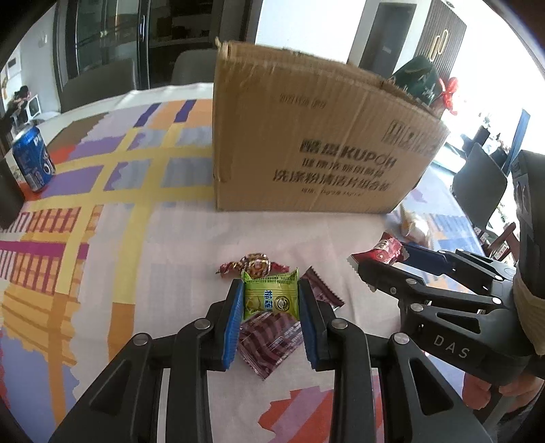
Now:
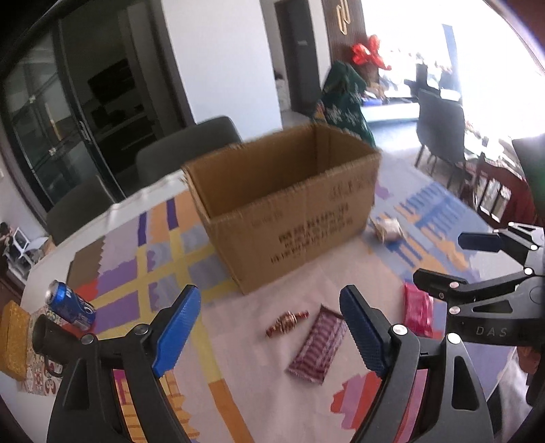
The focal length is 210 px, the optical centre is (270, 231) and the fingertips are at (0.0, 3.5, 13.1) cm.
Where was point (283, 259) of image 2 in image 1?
[289, 183]
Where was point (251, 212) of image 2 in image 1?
[288, 76]
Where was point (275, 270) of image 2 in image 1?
[271, 194]
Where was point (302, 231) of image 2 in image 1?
[332, 155]
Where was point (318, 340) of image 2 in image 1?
[286, 314]
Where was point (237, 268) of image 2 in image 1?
[226, 154]
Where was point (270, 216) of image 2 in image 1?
[308, 100]
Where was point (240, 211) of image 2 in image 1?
[276, 63]
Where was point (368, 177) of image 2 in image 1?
[430, 143]
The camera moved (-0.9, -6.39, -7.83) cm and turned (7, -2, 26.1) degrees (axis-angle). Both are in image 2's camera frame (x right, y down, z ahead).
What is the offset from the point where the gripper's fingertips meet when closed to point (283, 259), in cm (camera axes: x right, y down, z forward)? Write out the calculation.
Same point in image 1: (289, 183)
Lens distortion: small
Corrected for the turn = (289, 183) rotated by (-7, 2, -26.1) degrees = (279, 203)
Shift in y = 203 - 259 = -56 px
Pixels from centre = 203 - 231 = -28 px
Depth = (focal length * move down - pixels from centre * move ahead) / shift = (210 * (-6.39) - (-28) * (-7.83)) / (-56) = (-1341.9 - 219.24) / (-56) = -1561.14 / (-56) = 27.9 cm
Right of the camera = (x - centre x) * depth / focal length = (283 - 270) * 27.9 / 210 = 1.7 cm
Down from the camera = (y - centre y) * depth / focal length = (259 - 231) * 27.9 / 210 = 3.7 cm
From the fingertips = (right, down, depth) - fingertips = (1.7, 3.7, 27.9) - (0.0, 3.5, 13.1) = (1.7, 0.2, 14.8) cm
If I closed now, would that point be between the fingertips? no
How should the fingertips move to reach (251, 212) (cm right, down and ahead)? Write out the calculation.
Same point in image 1: (288, 76)
Lens distortion: too large to triangulate
Depth by eye ~ 19.4 cm
Right of the camera = (x - centre x) * depth / focal length = (251 - 270) * 19.4 / 210 = -1.8 cm
Down from the camera = (y - centre y) * depth / focal length = (212 - 231) * 19.4 / 210 = -1.8 cm
From the fingertips = (right, down, depth) - fingertips = (-1.8, -1.8, 19.4) - (0.0, 3.5, 13.1) = (-1.8, -5.3, 6.3) cm
If I closed now, would that point be between the fingertips? no
